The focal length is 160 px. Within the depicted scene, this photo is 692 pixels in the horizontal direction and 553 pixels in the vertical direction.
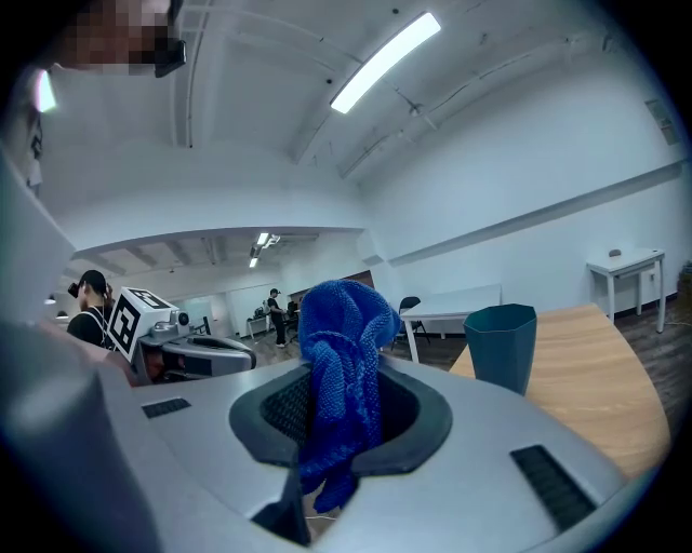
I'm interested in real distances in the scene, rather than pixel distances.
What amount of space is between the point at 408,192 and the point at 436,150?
0.793 metres

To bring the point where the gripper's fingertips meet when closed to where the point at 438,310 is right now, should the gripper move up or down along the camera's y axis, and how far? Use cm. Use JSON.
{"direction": "down", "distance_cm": 34.4}

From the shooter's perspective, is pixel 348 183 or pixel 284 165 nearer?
pixel 284 165

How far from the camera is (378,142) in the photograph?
2117mm

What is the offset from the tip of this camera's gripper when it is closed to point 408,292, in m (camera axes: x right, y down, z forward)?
(1.163, 0.271, 2.758)

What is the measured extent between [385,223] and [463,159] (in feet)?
5.298

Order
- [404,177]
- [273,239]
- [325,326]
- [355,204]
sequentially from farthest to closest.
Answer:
[273,239]
[355,204]
[404,177]
[325,326]

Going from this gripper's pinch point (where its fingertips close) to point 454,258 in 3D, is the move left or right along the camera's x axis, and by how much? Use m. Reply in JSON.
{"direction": "right", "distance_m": 1.636}

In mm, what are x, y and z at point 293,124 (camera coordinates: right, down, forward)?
(-717, -2111, 1779)

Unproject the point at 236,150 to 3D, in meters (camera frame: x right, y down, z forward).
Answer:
(-1.535, -1.758, 1.745)

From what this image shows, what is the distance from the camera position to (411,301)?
2655mm

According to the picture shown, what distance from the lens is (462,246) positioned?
2047 millimetres

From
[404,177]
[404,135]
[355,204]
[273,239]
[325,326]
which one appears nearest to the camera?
[325,326]

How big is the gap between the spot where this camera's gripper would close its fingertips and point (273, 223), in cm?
220.8

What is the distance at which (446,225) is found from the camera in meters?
2.102

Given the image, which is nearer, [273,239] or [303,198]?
[303,198]

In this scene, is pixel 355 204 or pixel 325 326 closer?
pixel 325 326

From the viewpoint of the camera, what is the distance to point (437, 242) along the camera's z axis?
7.380ft

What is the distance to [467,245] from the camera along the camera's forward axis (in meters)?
1.985

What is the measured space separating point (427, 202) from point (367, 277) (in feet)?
6.314

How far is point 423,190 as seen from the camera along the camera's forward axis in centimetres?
223.5

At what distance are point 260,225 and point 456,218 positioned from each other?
262.5 cm

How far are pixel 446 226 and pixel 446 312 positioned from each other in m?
1.328

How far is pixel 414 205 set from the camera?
239.9 cm

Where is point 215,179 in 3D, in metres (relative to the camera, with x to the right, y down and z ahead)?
(-1.623, -1.194, 1.583)

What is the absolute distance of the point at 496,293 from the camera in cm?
140.3

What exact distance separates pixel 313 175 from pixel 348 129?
3.051 ft
